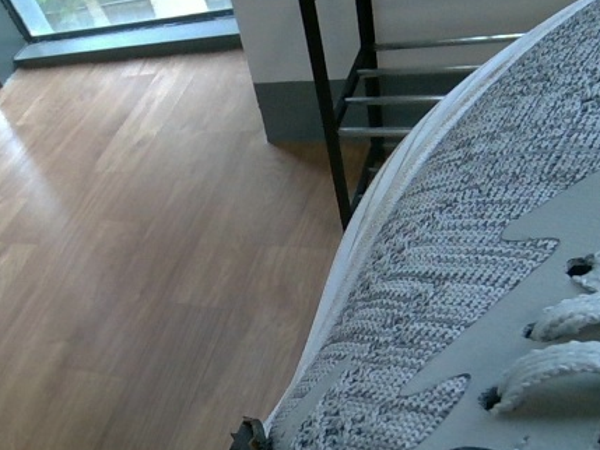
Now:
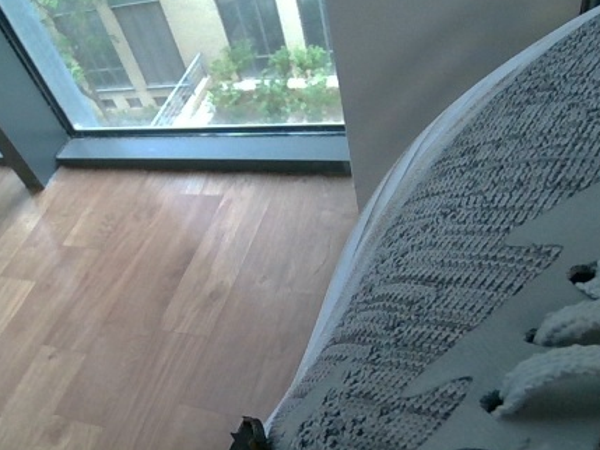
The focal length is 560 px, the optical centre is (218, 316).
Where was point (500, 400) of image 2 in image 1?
on the gripper
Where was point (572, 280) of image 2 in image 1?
on the gripper
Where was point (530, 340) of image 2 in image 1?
on the gripper
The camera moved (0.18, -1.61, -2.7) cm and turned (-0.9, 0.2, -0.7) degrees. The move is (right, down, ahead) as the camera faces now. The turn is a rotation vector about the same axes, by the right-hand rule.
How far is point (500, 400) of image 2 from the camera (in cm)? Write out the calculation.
In image 1: it moves with the camera, so can't triangulate
Depth ≈ 7.5 cm
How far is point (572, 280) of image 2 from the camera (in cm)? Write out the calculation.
In image 1: it moves with the camera, so can't triangulate
Depth ≈ 8.2 cm
